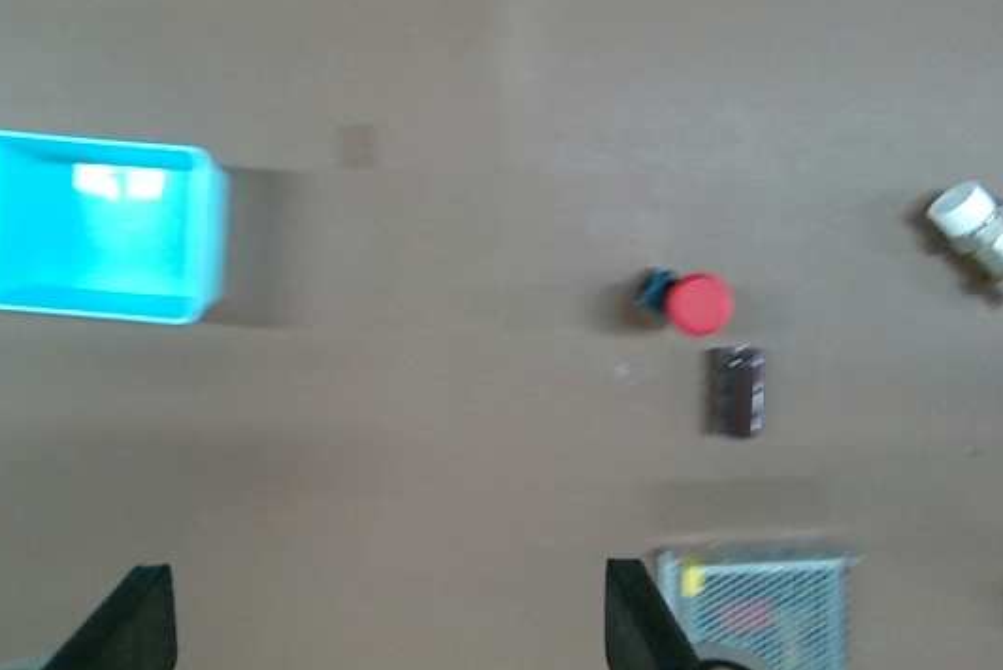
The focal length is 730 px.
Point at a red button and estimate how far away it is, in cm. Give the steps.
Location: (700, 304)
Opposite edges: (677, 326), (723, 281)
Size in the image = √((723 − 677)² + (326 − 281)²) = 64 px
Actual size ≈ 3.9 cm
Distance = focal length × actual size ÷ size in the image = 730 × 3.9 ÷ 64 = 44.5 cm
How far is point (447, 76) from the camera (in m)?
0.50
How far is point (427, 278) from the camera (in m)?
0.51
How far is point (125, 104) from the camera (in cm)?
49.9
